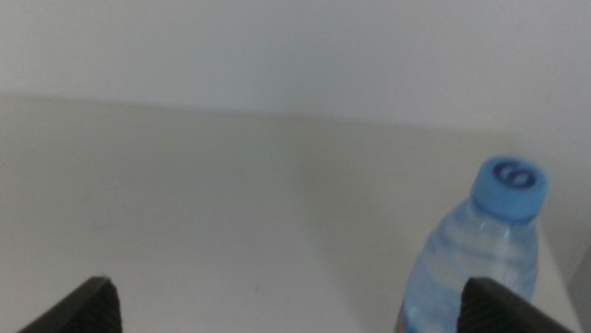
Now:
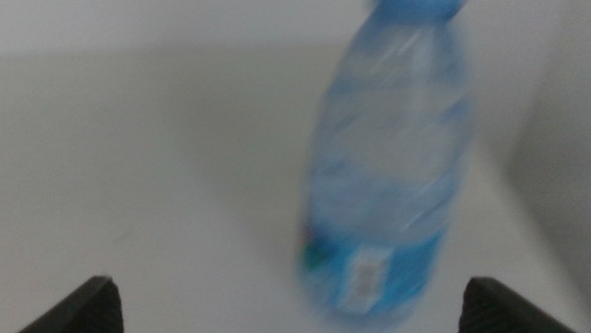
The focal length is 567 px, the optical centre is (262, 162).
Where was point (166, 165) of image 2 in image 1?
[289, 234]
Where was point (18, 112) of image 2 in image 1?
[178, 169]
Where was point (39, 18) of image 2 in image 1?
[199, 88]
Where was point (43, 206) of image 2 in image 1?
[196, 258]
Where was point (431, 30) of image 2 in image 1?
[513, 227]
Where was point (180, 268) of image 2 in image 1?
[296, 329]
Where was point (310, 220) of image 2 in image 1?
[404, 323]
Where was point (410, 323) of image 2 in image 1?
out of view
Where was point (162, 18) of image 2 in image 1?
[296, 97]
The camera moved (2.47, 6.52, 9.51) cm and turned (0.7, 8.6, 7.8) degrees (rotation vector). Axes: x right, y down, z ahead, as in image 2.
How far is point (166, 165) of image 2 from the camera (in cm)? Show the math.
In image 1: (289, 234)
Lens distortion: small
With the camera's turn undone = (289, 234) rotated by (-0.7, -8.6, -7.8) degrees = (214, 243)
Disparity in y = 243 - 165 = 78 px
Pixels from centre = 243 - 162 = 81 px
Depth = (focal length · move down - pixels from centre · move ahead) / disparity = (567 · 6.52 - 81 · 9.51) / 78 = (3696.84 - 770.31) / 78 = 2926.53 / 78 = 37.5 cm
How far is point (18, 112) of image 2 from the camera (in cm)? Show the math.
In image 1: (178, 169)
Lens distortion: small
With the camera's turn undone = (178, 169) rotated by (-0.7, -8.6, -7.8) degrees = (91, 194)
Disparity in y = 194 - 112 = 82 px
Pixels from centre = 194 - 162 = 32 px
Depth = (focal length · move down - pixels from centre · move ahead) / disparity = (567 · 6.52 - 32 · 9.51) / 82 = (3696.84 - 304.32) / 82 = 3392.52 / 82 = 41.4 cm
